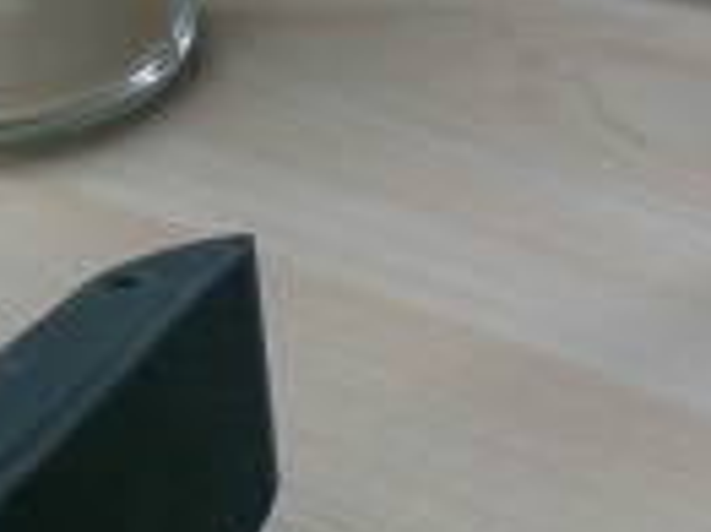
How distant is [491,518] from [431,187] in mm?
54

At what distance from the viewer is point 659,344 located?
0.124m

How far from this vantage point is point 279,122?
0.173m

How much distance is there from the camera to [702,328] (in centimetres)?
12.5

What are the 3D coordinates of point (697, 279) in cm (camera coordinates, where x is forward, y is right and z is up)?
(13.1, 3.9, -0.2)

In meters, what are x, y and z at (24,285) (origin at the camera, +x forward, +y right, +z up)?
(0.154, -0.037, -0.002)

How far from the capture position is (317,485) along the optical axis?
12.0 cm

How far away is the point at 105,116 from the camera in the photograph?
17.3 centimetres

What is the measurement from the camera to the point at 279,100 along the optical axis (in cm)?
17.7

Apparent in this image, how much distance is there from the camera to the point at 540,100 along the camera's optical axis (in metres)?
0.165

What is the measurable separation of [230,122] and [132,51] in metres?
0.016

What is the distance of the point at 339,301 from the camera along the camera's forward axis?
0.141 metres

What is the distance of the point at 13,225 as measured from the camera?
0.164 m

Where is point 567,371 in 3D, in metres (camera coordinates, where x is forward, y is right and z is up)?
(0.125, 0.022, -0.011)
